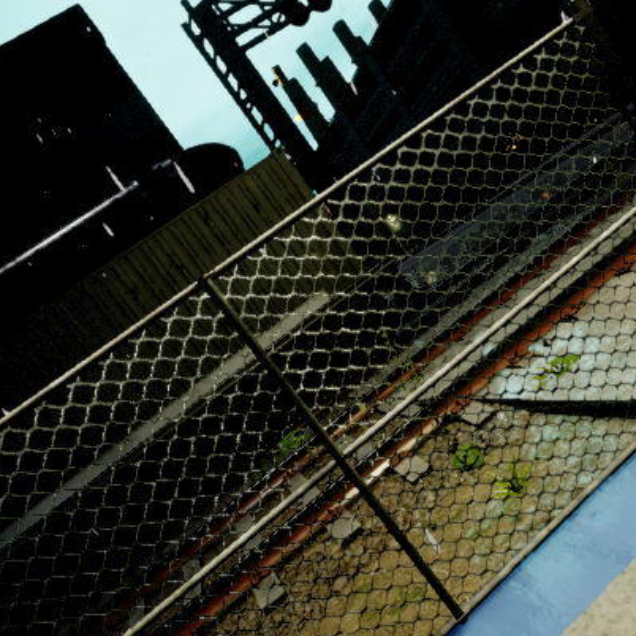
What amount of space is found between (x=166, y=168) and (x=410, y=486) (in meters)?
10.1

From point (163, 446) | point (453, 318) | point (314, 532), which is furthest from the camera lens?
point (453, 318)

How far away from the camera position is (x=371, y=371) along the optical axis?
8.96 m

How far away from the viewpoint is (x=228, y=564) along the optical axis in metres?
5.11

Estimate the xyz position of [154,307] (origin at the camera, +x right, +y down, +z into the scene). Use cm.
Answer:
(-269, -13, 832)

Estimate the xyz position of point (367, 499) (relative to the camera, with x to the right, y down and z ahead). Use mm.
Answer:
(235, 864, 2319)

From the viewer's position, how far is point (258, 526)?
7.16ft

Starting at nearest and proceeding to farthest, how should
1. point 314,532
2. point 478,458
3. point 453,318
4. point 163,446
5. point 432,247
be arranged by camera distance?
point 478,458
point 314,532
point 163,446
point 453,318
point 432,247

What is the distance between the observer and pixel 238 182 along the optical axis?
895cm

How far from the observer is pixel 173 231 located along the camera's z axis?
28.1 feet

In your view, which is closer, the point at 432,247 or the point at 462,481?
the point at 462,481

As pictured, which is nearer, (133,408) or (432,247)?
(133,408)

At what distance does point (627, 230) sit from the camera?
21.6ft

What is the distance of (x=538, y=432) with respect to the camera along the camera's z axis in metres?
3.71

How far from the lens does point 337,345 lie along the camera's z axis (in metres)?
9.18

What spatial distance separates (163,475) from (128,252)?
3.65 metres

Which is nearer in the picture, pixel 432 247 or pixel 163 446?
pixel 163 446

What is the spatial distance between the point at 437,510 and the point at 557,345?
6.49 ft

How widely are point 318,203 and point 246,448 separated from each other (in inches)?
336

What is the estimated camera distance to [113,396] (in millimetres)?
7953

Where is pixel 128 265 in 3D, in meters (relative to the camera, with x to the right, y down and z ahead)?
(-3.09, -0.82, 8.33)

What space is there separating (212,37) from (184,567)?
11.8m

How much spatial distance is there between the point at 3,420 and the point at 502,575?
2416 mm
